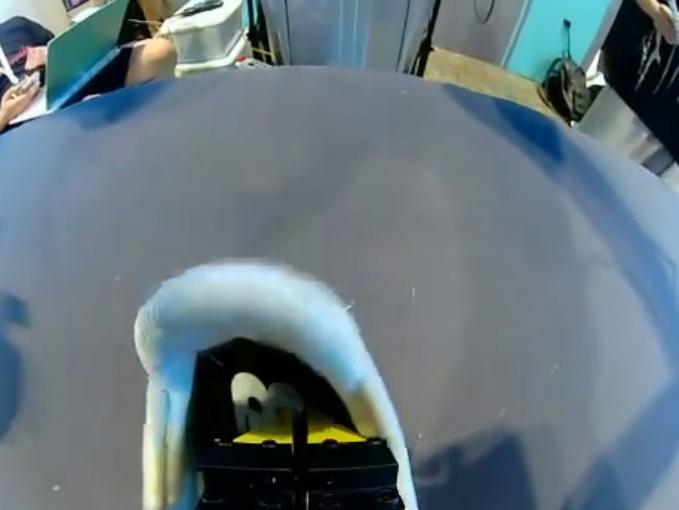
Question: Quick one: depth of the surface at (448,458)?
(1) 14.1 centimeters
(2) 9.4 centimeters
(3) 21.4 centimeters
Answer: (1)

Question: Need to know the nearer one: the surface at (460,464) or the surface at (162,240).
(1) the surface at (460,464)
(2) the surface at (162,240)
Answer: (1)

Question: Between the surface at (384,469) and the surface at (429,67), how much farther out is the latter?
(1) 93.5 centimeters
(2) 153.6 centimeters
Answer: (2)

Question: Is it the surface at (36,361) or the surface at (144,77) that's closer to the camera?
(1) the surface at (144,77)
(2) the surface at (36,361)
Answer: (2)

